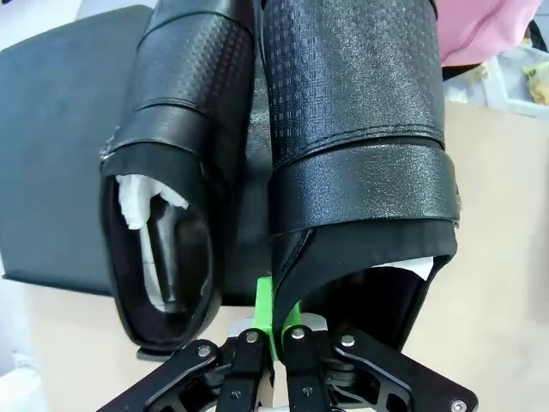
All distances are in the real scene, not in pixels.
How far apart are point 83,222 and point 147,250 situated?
0.095 meters

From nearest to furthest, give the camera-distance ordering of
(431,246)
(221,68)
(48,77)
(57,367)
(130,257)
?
(431,246)
(221,68)
(130,257)
(48,77)
(57,367)

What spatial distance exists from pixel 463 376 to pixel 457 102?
1.098 ft

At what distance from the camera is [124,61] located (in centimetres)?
20.8

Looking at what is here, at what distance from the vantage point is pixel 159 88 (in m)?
0.149

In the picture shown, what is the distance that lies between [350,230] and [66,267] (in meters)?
0.277

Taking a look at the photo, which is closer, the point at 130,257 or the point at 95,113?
the point at 130,257

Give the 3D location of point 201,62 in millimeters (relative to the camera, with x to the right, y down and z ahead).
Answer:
(-42, -83, 157)

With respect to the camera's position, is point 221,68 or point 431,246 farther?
point 221,68

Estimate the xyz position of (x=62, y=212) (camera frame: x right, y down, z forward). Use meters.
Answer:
(-0.196, 0.001, 0.239)

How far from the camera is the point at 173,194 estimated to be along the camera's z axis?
7.44 inches

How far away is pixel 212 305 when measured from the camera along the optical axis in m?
0.169

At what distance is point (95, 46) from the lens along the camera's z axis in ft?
0.672

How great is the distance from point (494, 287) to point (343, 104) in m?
0.345

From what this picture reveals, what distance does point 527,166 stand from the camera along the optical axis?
1.022ft

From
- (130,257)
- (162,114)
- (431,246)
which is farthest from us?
(130,257)

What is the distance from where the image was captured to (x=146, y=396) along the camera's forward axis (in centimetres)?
7.5

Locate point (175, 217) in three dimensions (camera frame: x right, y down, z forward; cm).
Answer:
(-6.8, 0.4, 20.3)

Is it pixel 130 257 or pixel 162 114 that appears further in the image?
pixel 130 257

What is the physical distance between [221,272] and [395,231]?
0.113 meters

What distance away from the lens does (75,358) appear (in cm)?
30.8

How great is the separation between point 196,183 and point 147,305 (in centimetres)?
10.5

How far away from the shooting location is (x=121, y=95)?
214 mm
